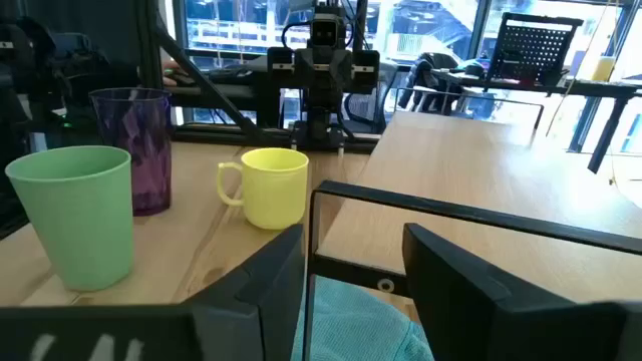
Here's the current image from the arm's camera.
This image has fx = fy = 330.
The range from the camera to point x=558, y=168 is 29.3 centimeters.
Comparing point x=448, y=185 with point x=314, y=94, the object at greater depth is point x=314, y=94.
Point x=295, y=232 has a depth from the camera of 9.6 centimeters.
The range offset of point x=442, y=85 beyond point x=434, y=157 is 268.3 centimeters.
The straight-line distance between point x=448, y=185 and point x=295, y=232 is 17.1 centimeters.
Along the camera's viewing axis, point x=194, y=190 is 51.7 centimeters out.
